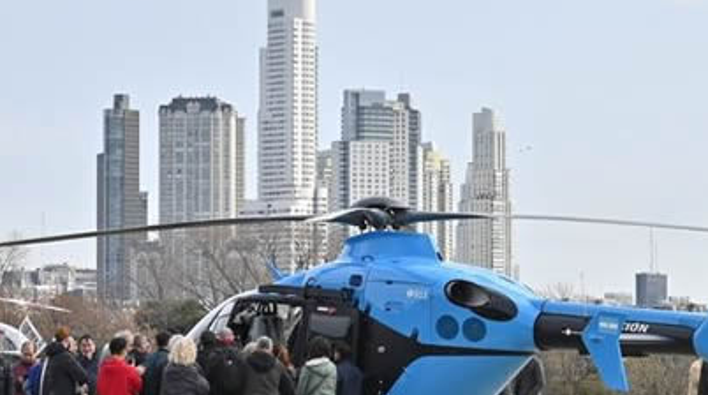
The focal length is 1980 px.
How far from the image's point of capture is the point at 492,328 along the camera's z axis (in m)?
22.9

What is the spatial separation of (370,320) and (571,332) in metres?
2.54

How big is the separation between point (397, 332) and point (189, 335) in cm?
302

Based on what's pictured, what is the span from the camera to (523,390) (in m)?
26.5

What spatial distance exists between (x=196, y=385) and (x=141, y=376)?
786 millimetres

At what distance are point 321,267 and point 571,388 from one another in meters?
42.9

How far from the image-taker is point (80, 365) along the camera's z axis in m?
23.1

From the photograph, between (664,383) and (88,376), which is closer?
(88,376)

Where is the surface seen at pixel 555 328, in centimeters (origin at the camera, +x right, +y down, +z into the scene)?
(229, 149, 2254)

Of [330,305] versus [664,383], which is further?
[664,383]

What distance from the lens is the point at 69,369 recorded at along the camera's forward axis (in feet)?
74.4

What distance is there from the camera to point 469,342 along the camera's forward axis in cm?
2299

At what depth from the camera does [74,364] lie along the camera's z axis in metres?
22.7

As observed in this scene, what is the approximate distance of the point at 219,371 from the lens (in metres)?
22.7

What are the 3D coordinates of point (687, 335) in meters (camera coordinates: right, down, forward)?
(3.66, 1.52, 21.69)

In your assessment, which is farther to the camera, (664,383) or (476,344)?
(664,383)

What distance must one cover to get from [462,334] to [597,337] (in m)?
1.67

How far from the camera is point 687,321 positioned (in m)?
21.7

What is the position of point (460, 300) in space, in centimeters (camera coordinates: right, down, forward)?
(124, 120, 2312)

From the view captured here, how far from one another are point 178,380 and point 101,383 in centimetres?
95

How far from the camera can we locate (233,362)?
22.6 metres
